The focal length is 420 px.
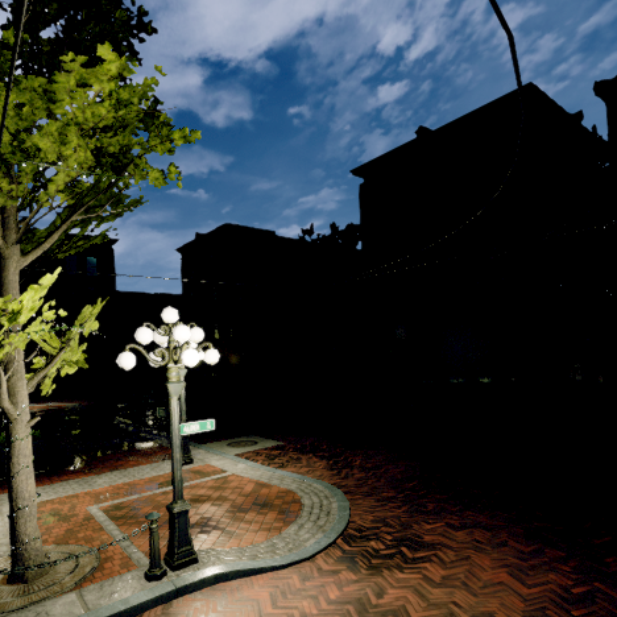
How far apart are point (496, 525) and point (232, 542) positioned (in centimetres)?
450

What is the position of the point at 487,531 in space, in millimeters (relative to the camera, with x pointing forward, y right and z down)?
(6718, 2973, 3751)

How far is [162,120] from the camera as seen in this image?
628 centimetres

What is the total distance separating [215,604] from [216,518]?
2521mm

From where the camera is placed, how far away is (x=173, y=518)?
570 cm

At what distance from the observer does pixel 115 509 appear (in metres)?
8.06

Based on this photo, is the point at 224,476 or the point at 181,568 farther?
the point at 224,476

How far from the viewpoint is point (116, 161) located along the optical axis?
6.30 meters

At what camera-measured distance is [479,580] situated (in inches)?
208

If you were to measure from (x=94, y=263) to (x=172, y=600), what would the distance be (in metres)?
42.9

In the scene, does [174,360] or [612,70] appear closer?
[174,360]

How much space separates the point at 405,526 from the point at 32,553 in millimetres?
5742

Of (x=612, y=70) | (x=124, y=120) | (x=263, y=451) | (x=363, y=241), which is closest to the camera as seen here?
(x=124, y=120)

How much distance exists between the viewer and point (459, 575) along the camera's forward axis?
5.42 metres

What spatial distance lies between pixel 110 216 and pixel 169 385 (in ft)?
9.69

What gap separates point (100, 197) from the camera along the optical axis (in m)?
6.42

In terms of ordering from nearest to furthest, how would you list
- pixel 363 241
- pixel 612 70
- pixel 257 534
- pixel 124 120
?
pixel 124 120 → pixel 257 534 → pixel 363 241 → pixel 612 70

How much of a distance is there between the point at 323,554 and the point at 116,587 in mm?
2916

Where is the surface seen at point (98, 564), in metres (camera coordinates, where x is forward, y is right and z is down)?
(5.79, -3.07, 3.76)

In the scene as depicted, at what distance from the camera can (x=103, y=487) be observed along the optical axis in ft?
31.1

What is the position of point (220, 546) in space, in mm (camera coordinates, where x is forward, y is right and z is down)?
(6366, -1402, 3813)

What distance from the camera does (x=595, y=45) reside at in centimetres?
7699

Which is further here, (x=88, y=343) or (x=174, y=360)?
(x=88, y=343)
